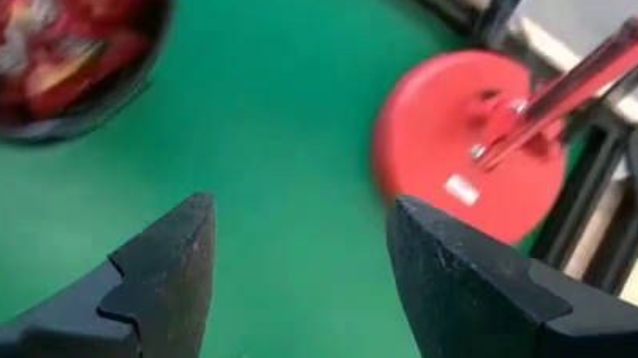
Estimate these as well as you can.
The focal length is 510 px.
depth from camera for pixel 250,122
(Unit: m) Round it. About 0.36 m
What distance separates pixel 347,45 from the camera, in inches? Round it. About 15 in
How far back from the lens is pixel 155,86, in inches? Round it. About 13 in
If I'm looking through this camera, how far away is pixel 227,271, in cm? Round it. About 36 cm
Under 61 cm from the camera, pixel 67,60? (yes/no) Yes
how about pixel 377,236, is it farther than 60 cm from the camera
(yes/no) No
